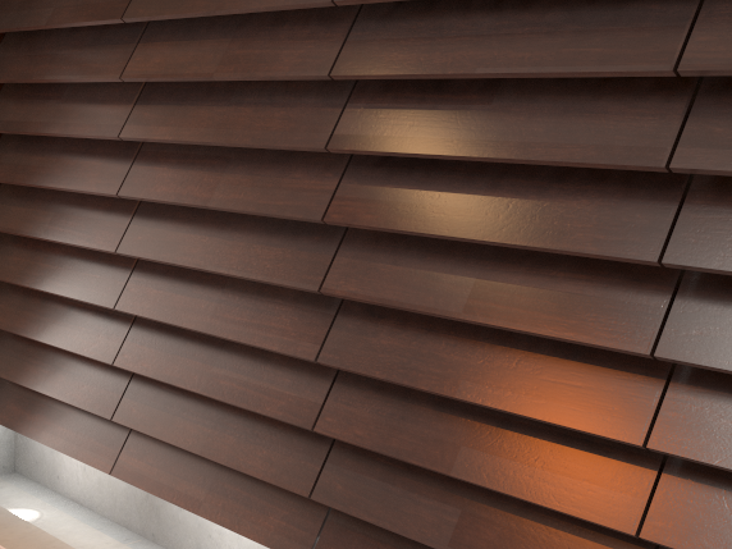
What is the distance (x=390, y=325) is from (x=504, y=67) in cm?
74

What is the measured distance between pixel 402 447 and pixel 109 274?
144cm

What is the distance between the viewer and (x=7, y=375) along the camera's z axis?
4282mm

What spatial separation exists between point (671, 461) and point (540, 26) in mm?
984

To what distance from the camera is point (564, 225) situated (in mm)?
2508

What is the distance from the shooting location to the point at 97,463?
3854mm

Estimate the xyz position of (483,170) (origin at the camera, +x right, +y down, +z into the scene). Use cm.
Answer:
(28, -25, 273)

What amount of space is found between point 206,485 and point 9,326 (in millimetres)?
1239

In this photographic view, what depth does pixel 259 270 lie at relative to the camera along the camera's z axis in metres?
3.21

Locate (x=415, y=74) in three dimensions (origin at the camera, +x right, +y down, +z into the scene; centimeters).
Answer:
(12, -48, 275)

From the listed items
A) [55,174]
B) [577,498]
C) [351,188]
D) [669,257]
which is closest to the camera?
[669,257]

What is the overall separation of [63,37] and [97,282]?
3.00 feet

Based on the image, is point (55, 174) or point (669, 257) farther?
point (55, 174)

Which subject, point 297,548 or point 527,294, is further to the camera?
point 297,548

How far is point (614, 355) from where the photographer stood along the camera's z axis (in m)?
2.51

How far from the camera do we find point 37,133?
403 centimetres

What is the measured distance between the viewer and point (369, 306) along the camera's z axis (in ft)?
9.91

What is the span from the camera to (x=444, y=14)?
278 centimetres

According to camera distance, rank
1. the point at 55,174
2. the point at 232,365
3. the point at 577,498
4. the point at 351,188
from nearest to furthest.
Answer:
the point at 577,498, the point at 351,188, the point at 232,365, the point at 55,174

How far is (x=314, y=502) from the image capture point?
3.20 meters

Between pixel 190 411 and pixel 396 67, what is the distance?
4.45ft

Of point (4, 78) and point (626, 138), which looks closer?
point (626, 138)

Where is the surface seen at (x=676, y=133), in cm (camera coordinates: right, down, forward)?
(62, -28, 232)
